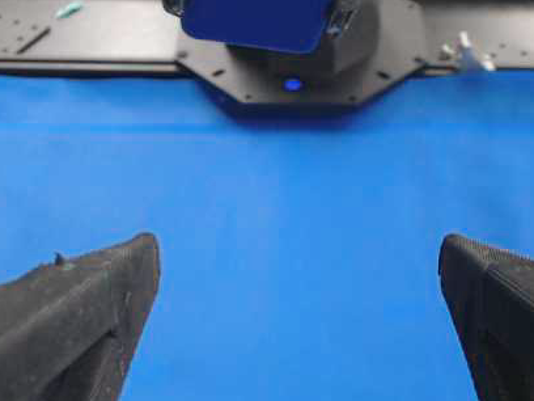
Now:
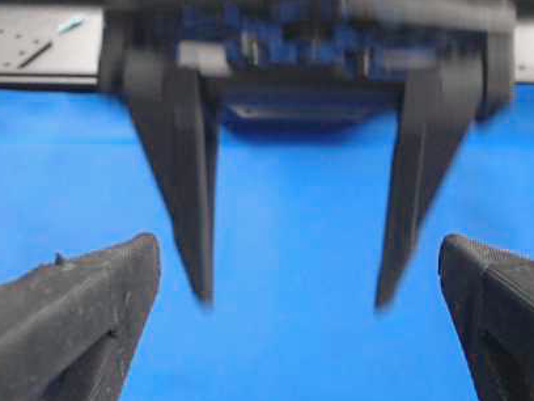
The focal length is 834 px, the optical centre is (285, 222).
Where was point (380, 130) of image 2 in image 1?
[382, 115]
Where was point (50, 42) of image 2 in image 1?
[48, 28]
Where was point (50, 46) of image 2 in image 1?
[48, 32]
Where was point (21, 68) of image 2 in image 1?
[20, 54]
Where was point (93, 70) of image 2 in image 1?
[93, 55]
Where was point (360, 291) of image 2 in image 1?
[359, 279]
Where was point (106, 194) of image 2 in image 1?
[105, 181]
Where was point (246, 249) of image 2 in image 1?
[245, 237]
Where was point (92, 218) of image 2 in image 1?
[90, 205]
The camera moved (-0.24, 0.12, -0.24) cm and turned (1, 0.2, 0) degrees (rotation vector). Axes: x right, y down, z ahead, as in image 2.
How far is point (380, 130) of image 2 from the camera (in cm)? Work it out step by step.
Same point in image 1: (382, 115)
Lens distortion: small
Corrected for the turn = (382, 115) rotated by (-1, -0.2, 0) degrees = (379, 130)
Parallax in x = 379 − 380 = -1 px, too small to triangulate
Depth by eye ≈ 65.2 cm
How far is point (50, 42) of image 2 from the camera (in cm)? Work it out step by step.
Same point in image 1: (48, 28)
Lens distortion: small
Corrected for the turn = (48, 28) rotated by (-1, -0.2, 0) degrees = (46, 43)
Parallax in x = 46 − 50 = -4 px, too small to triangulate
Depth by eye ≈ 74.8 cm
